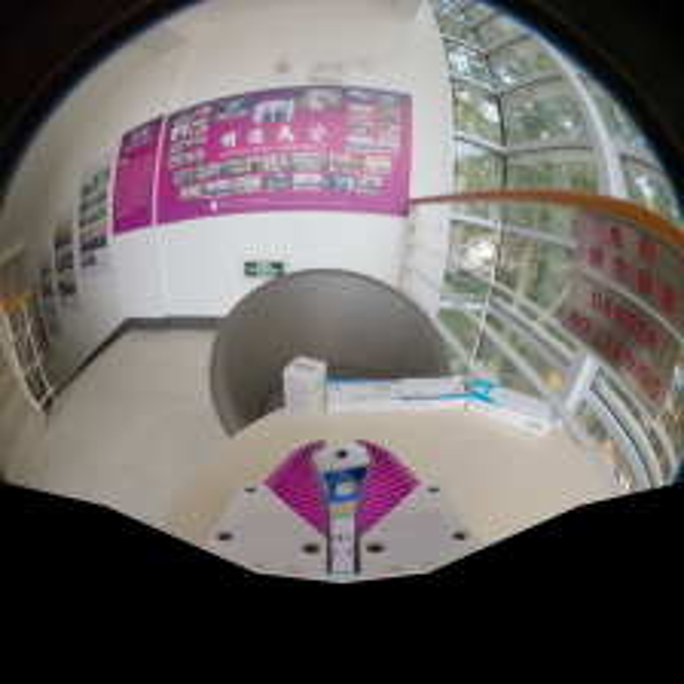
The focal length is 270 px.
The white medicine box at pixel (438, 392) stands 0.022 metres high.
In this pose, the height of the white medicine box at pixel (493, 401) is 0.025 metres.
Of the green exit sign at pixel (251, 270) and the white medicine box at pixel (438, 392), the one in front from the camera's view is the white medicine box.
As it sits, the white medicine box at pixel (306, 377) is 0.072 metres tall.
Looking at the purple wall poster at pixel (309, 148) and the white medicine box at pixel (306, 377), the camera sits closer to the white medicine box.
